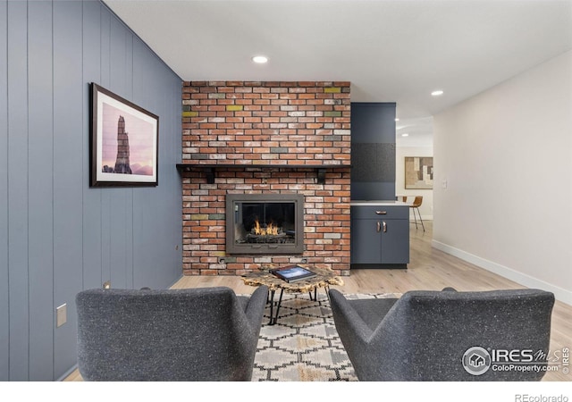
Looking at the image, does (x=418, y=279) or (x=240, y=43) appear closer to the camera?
(x=240, y=43)

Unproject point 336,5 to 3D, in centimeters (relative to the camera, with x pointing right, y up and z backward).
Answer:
(35, 135, -220)

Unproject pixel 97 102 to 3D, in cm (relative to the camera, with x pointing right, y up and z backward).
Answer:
(-124, 65, -210)

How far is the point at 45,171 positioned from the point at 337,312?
1.68 m

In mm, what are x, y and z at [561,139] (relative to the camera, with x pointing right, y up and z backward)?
(2615, 581, -3020)

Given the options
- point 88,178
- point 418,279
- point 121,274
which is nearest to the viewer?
point 88,178

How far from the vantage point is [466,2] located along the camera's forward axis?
7.06ft

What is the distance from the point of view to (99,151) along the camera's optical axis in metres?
2.13

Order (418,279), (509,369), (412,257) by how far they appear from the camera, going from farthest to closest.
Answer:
(412,257) > (418,279) > (509,369)

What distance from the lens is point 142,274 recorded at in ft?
9.30

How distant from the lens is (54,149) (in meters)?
1.74

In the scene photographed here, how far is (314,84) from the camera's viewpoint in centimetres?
386

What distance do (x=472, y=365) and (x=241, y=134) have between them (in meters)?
3.32

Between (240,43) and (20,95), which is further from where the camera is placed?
(240,43)

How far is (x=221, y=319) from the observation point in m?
1.15

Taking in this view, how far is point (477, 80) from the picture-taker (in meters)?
3.80

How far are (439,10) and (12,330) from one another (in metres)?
3.14

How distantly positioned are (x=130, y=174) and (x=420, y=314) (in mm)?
2351

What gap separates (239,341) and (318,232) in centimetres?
279

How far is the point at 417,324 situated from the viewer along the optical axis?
1.04 metres

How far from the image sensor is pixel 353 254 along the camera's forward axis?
415 centimetres

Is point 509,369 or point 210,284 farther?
point 210,284

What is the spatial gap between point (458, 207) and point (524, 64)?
2.22 m
